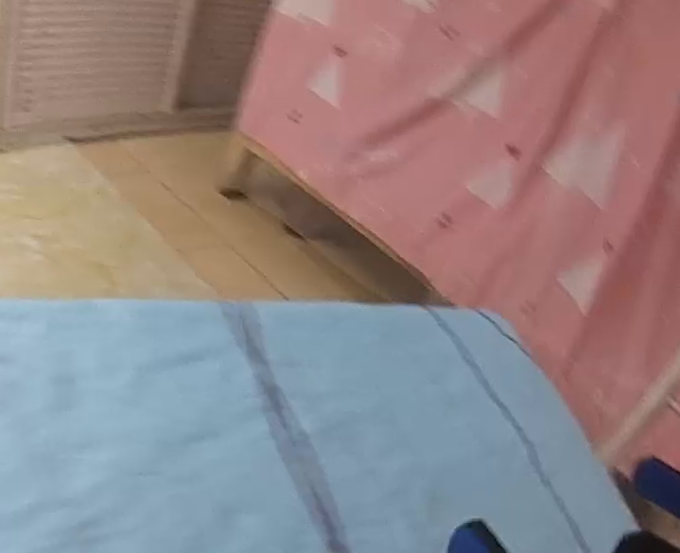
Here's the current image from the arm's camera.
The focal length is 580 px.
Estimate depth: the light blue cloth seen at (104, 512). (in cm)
It's about 21.8 cm away.
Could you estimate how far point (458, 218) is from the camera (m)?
Somewhere near 1.534 m.
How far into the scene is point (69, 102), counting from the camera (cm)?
I'd say 197.3 cm.
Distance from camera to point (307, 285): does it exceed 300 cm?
No.
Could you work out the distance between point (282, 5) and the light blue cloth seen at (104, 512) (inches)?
I get 71.6 in.
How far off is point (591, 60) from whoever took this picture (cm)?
131.2 cm, roughly.
